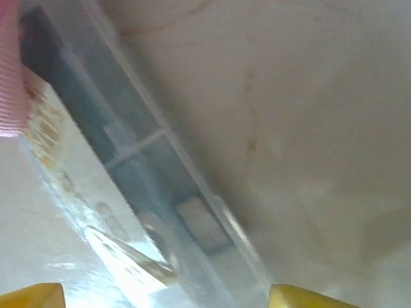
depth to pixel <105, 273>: 14.7 centimeters
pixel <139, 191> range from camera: 11.0 centimeters
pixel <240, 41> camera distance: 9.0 centimeters
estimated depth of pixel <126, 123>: 10.8 centimeters
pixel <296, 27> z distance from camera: 8.4 centimeters
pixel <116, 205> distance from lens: 11.1 centimeters
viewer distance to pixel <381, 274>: 9.8 centimeters
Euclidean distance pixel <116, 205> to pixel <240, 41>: 5.4 centimeters
